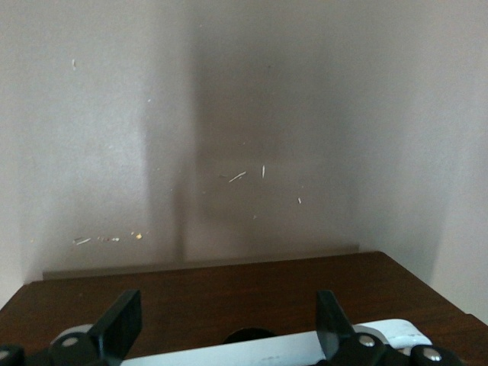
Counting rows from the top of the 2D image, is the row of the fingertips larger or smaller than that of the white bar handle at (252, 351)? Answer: The row number is smaller for the fingertips.
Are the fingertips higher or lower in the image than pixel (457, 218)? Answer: In the image, the fingertips appear lower than pixel (457, 218).
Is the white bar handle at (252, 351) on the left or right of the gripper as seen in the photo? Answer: Should be right.
